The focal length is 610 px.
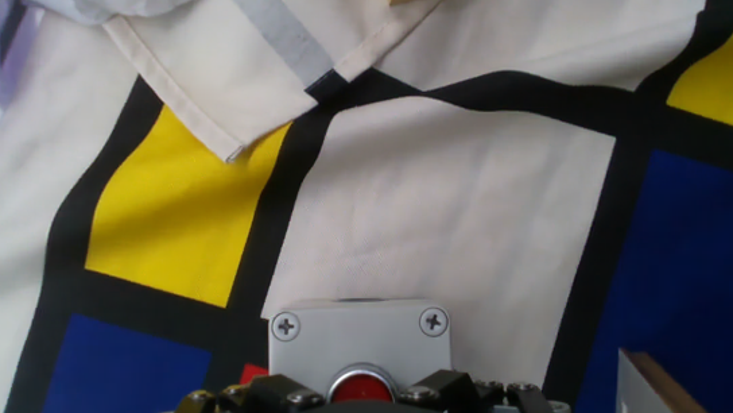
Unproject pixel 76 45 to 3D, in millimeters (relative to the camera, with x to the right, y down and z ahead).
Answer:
(-167, -92, 353)

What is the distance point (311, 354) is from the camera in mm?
239

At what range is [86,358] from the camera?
35.0cm

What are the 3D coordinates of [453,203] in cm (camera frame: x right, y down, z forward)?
(5.0, -0.2, 35.1)

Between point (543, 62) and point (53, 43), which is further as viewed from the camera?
point (53, 43)

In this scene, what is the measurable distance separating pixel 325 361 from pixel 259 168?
0.441 ft

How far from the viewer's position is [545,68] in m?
0.33

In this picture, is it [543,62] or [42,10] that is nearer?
[543,62]

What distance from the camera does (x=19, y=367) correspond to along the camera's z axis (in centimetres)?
35.1

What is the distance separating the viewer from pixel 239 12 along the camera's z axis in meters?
0.34

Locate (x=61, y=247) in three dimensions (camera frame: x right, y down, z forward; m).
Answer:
(-0.173, 0.023, 0.349)

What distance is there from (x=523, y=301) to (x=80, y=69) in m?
0.29

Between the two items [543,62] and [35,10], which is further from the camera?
[35,10]

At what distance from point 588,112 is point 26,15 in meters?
0.33

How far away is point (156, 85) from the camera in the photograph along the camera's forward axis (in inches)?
13.36

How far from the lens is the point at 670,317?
34.9 cm

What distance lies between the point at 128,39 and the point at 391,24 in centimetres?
14.7

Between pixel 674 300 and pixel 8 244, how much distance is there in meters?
0.38

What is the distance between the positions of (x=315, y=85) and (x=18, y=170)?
17.7 cm

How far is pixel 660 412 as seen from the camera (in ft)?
0.81

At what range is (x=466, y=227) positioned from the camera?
1.150 ft
